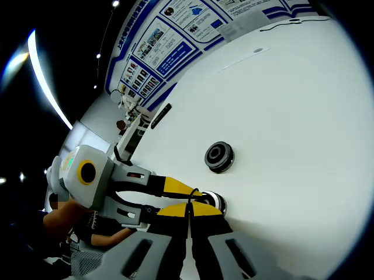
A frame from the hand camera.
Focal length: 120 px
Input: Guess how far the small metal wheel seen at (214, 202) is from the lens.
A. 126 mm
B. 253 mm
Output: A
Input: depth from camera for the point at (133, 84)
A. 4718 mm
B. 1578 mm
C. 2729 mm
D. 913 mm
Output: C
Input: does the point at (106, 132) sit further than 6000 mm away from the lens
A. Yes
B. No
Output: B
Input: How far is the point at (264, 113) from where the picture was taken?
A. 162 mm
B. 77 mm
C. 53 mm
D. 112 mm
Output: A
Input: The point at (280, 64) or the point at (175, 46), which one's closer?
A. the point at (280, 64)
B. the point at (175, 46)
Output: A
